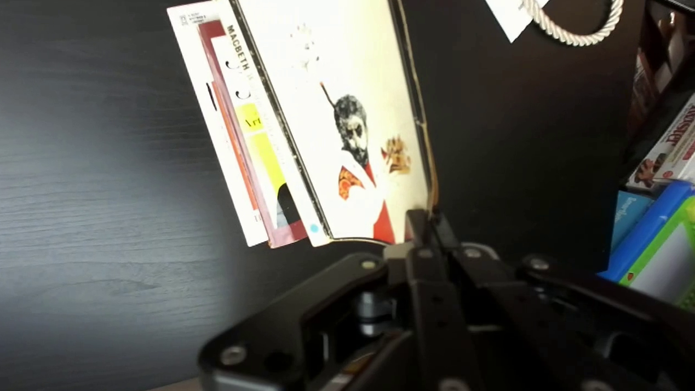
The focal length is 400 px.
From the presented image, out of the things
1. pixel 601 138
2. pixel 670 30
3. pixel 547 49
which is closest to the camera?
pixel 547 49

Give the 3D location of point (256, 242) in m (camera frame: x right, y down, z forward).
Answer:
(-0.081, 0.041, 0.355)

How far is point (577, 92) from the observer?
0.484 metres

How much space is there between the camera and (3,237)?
0.285 metres

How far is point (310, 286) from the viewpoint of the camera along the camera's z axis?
0.110m

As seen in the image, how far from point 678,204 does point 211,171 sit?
0.762m

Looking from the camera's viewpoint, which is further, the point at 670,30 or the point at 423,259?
the point at 670,30

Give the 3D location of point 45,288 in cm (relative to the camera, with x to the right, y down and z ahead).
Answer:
(-22.5, 6.9, 30.0)

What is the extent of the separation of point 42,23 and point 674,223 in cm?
88.4

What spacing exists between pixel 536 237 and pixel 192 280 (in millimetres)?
406

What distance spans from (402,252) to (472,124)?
1.090ft

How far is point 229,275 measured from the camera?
1.165 feet

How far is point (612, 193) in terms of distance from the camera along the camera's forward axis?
54.8cm

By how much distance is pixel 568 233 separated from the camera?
1.737ft

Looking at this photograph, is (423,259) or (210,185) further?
(210,185)

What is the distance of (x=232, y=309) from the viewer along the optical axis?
362 mm

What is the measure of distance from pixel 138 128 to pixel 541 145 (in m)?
0.427

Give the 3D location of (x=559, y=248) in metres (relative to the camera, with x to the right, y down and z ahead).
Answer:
(0.280, 0.071, 0.528)

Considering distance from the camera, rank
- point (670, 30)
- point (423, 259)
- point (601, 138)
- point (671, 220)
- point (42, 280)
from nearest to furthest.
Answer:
point (423, 259)
point (42, 280)
point (601, 138)
point (671, 220)
point (670, 30)

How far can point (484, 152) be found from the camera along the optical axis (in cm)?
44.6

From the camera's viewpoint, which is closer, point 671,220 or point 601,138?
point 601,138

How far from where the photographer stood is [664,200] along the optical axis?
0.690 meters

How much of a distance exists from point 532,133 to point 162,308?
0.427m
